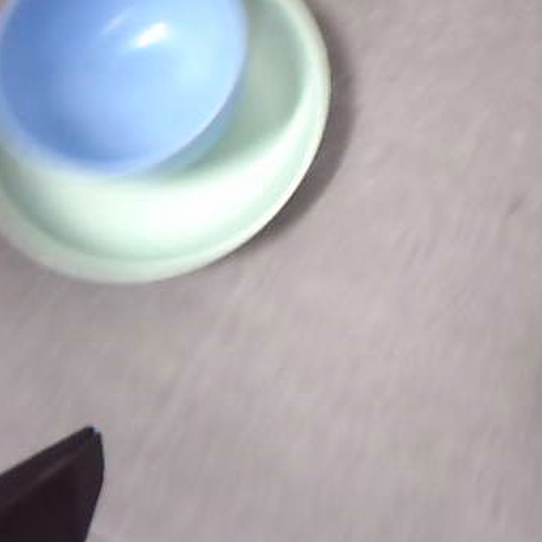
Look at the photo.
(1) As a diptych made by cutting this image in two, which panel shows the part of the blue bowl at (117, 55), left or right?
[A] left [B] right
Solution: A
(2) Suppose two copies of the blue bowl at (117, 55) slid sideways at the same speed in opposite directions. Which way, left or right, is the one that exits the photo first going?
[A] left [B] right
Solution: A
